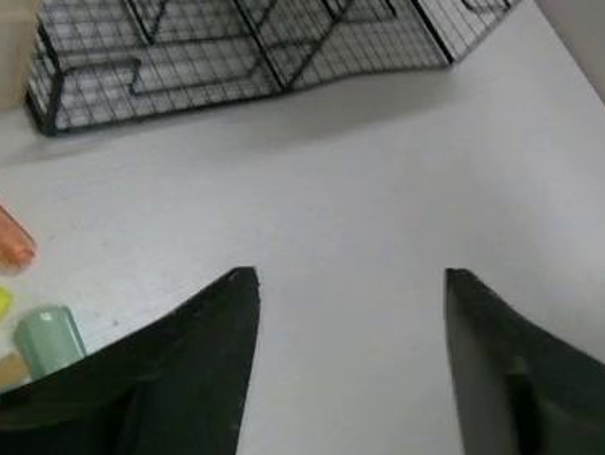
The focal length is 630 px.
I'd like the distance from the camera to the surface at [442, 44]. approx. 63.4 cm
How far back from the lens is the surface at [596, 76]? approx. 73.6 cm
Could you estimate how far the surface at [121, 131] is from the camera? approx. 42.9 cm
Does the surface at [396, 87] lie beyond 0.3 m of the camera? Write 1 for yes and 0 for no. 1
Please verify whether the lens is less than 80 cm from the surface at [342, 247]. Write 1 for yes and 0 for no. 1
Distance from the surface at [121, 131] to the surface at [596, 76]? approx. 58.1 cm
